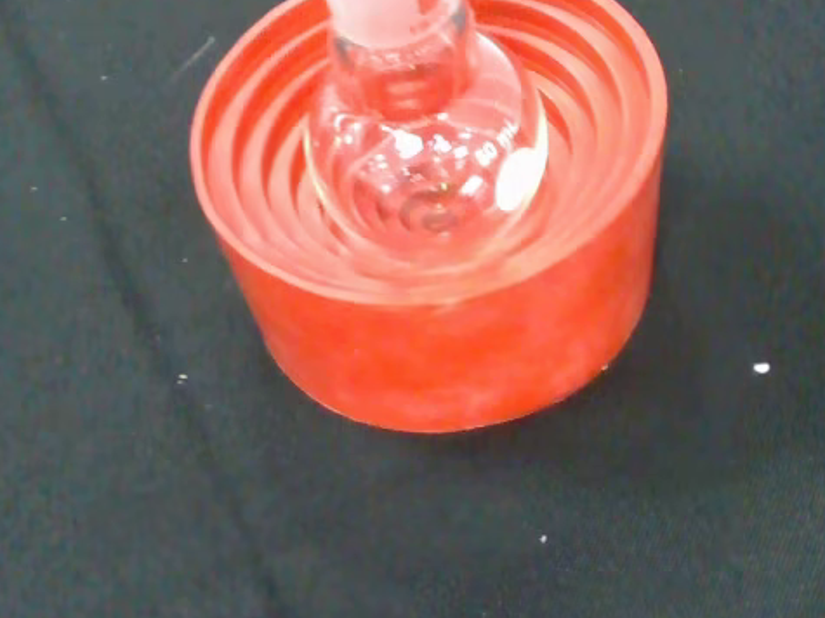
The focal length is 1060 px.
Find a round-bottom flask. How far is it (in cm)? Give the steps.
Position in the image: (428, 131)
Opposite edges: (318, 90), (527, 77)
Size in the image = sqrt((527 - 318)**2 + (90 - 77)**2) = 209 px
Physical size ~ 4.0 cm
Depth = focal length * physical size / size in the image = 1060 * 4.0 / 209 = 20.3 cm
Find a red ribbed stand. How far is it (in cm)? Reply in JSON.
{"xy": [473, 348], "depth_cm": 19.7}
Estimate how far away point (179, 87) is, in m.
0.293
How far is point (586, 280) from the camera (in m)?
0.195
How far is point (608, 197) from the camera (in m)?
0.194
